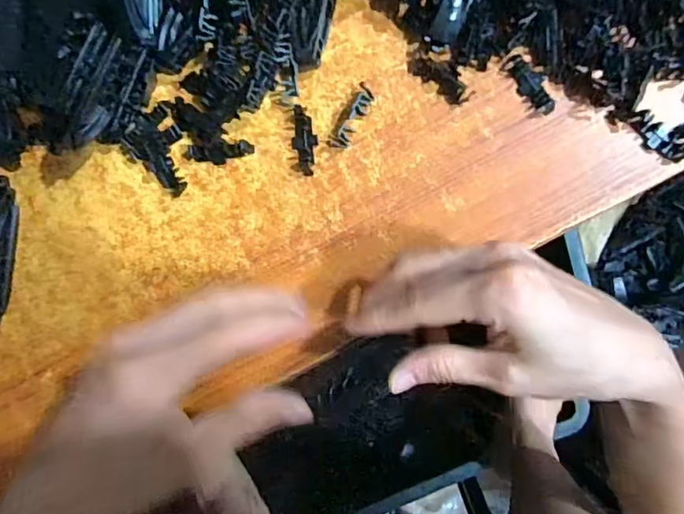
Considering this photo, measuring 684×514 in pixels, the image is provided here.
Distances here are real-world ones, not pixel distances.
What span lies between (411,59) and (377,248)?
0.104m

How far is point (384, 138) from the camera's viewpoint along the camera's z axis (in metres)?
0.294

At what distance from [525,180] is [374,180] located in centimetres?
8.2

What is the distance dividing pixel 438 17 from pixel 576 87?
0.083 meters

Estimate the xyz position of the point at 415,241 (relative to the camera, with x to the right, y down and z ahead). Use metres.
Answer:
(0.041, -0.008, 0.292)

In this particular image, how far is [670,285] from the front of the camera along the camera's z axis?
0.784 metres

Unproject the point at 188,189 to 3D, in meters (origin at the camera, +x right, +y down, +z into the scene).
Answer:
(-0.084, -0.037, 0.299)

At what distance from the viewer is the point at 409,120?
0.293 m

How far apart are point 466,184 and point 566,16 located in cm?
9.5

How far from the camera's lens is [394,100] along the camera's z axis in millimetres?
294

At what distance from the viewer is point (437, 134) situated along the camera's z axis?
0.958 ft

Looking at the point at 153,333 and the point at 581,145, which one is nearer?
the point at 153,333

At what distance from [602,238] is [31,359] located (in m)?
0.744

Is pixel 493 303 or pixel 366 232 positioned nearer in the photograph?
pixel 493 303

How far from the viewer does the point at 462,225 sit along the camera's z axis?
29.0cm

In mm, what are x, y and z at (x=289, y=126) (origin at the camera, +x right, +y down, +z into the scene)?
(-28, -71, 297)

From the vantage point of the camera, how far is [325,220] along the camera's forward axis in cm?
29.6

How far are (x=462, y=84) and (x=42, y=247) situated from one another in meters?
0.248

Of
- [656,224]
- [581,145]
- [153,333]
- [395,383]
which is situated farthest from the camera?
[656,224]

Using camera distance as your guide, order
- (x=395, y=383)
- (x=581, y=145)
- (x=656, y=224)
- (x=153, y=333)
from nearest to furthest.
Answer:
(x=153, y=333) < (x=395, y=383) < (x=581, y=145) < (x=656, y=224)

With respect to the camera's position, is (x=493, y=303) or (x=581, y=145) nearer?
(x=493, y=303)

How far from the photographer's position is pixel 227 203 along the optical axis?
29.9 centimetres

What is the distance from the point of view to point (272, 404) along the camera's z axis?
0.207 m
